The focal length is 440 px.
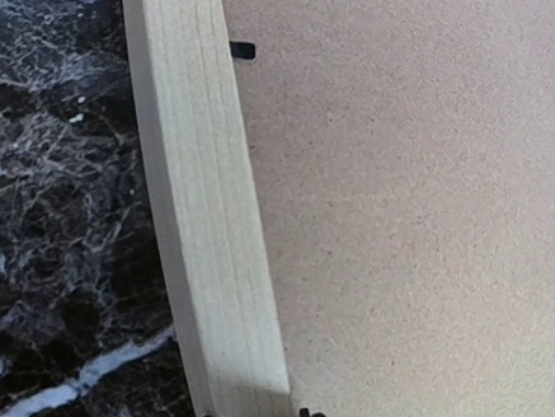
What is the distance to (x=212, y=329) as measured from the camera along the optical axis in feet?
0.303

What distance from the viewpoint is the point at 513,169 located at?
15.9cm

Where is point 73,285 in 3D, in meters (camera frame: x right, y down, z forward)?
(-0.049, 0.019, 0.096)

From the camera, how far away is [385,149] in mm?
131

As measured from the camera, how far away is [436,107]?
14.2 cm

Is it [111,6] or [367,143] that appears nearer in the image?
[111,6]

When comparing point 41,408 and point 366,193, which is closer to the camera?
point 41,408

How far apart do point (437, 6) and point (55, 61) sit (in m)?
0.135

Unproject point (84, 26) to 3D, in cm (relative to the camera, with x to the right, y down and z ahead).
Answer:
(-5.0, -4.8, 9.9)

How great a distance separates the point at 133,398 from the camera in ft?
0.333

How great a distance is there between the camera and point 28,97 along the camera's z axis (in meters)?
0.093

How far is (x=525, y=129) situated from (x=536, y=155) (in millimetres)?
13

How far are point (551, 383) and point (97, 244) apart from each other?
20.2cm

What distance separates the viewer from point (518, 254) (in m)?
0.158

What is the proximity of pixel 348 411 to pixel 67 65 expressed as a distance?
124mm

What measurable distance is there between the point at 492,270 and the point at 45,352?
0.149 meters

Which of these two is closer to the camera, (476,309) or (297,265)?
(297,265)

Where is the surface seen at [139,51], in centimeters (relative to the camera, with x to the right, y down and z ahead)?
(-3.3, -3.8, 9.6)

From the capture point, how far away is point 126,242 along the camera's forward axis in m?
0.103

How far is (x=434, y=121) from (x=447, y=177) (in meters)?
0.019

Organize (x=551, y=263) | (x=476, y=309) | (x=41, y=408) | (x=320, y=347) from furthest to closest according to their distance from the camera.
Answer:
(x=551, y=263) > (x=476, y=309) > (x=320, y=347) > (x=41, y=408)

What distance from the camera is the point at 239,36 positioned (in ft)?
0.366

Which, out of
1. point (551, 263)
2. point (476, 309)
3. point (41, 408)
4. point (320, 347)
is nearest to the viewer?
point (41, 408)
